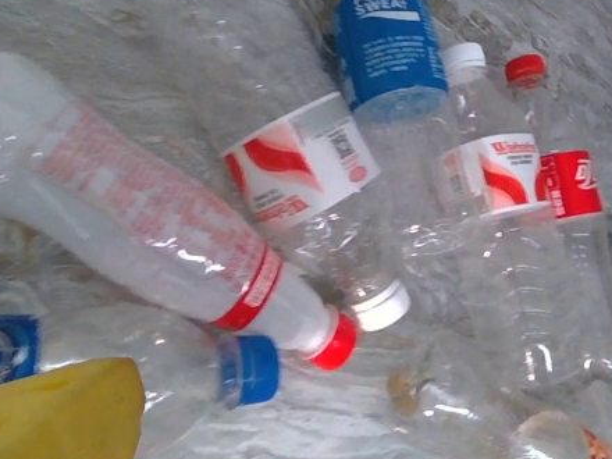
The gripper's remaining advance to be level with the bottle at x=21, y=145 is 10.9 centimetres.
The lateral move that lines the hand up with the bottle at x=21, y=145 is 13.2 centimetres left.
